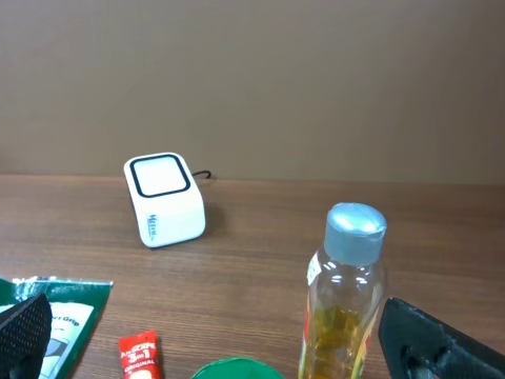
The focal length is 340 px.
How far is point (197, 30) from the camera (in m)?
0.537
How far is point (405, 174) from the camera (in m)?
0.593
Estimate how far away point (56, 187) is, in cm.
63.2
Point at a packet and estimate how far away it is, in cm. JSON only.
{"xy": [138, 347], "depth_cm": 29.4}
